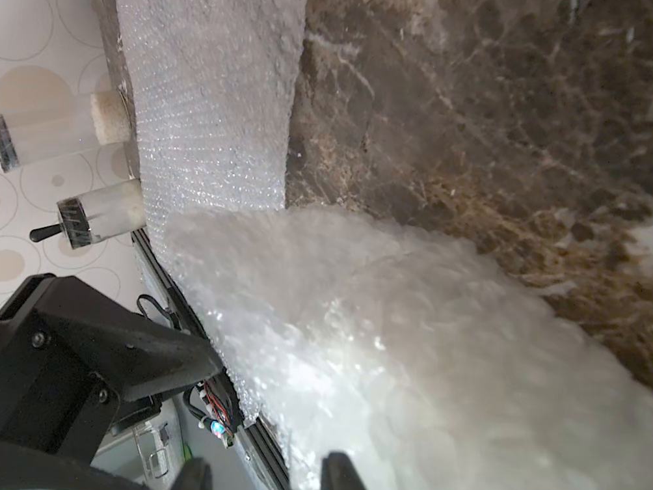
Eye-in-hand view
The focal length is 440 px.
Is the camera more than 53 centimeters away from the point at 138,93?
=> no
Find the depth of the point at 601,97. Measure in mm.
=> 119 millimeters
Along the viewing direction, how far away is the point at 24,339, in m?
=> 0.166 meters
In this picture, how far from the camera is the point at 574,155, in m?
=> 0.129 meters
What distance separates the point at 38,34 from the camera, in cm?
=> 51.6 centimeters
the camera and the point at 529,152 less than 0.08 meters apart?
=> no
